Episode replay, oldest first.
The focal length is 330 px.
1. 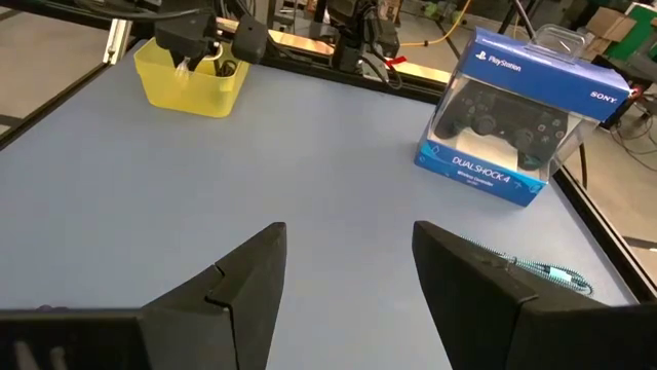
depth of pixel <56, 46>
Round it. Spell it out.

Two hundred nine centimetres

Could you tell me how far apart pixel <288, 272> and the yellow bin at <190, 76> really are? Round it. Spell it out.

Twenty-eight centimetres

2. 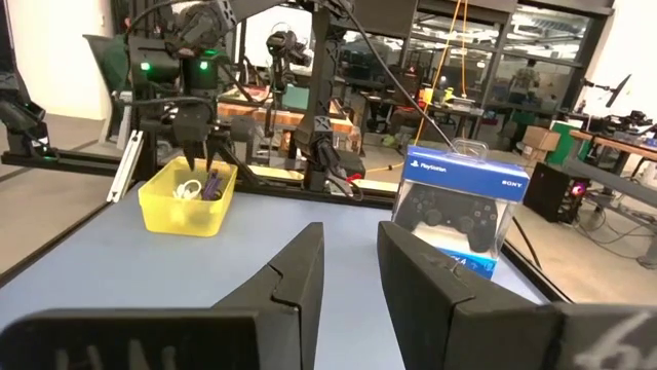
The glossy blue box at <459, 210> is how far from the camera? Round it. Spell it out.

Fifty centimetres

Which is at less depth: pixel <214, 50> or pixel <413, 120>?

Pixel <214, 50>

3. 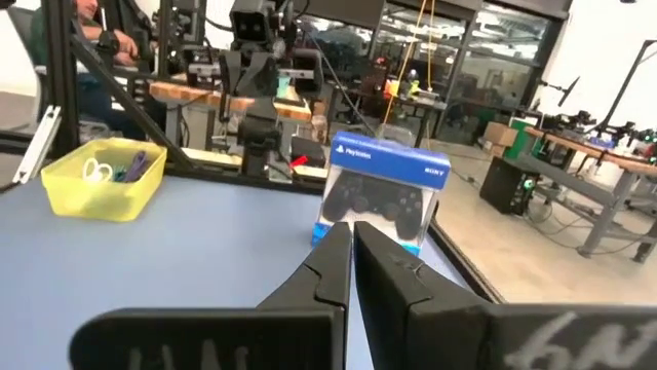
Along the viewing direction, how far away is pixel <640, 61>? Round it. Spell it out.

Three hundred nine centimetres

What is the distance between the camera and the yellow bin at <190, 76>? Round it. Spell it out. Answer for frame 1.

Forty-one centimetres

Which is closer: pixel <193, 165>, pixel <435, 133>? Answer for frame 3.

Pixel <193, 165>

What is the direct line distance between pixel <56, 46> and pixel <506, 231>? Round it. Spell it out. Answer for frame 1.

Two hundred seventy-four centimetres

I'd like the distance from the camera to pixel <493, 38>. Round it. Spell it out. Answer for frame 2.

Four hundred forty-one centimetres

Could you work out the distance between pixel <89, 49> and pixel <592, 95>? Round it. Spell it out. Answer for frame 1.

Two hundred sixty-seven centimetres

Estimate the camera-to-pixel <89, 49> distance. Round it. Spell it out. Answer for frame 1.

Two hundred fourteen centimetres

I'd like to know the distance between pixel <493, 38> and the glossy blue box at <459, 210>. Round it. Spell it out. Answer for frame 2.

Four hundred eighty-two centimetres

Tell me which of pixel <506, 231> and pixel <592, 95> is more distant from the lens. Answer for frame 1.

Pixel <506, 231>

